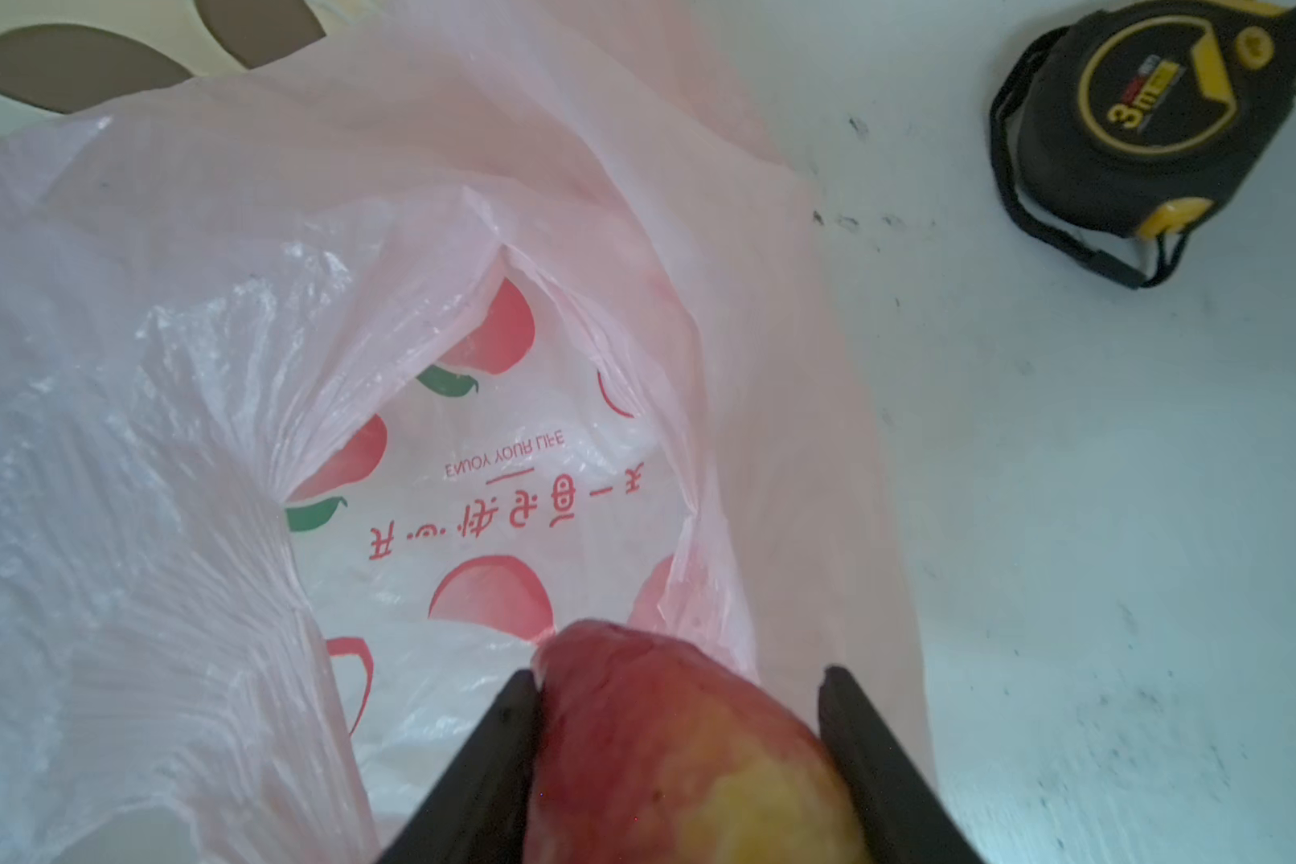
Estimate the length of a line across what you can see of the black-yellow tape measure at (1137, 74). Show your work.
True size ≈ 6.2 cm
Edge pixels: (1074, 24), (1251, 166)
Apparent size = √((1251 - 1074)² + (166 - 24)²) = 227 px
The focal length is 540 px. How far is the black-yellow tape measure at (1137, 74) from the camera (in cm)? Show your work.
Depth = focal length × true size / apparent size = 540 × 6.2 / 227 = 14.7 cm
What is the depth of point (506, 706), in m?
0.074
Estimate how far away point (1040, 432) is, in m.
0.184
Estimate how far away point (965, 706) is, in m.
0.181
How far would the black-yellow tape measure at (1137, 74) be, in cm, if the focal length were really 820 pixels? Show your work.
Depth = focal length × true size / apparent size = 820 × 6.2 / 227 = 22.4 cm
